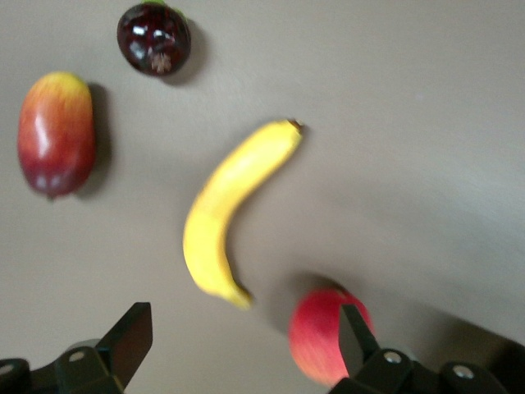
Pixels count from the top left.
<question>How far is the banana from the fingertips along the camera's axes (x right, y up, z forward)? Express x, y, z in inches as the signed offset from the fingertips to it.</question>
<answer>[0.4, 4.1, 4.3]</answer>
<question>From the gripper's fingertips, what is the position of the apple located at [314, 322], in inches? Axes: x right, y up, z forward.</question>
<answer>[2.0, -1.5, 3.9]</answer>
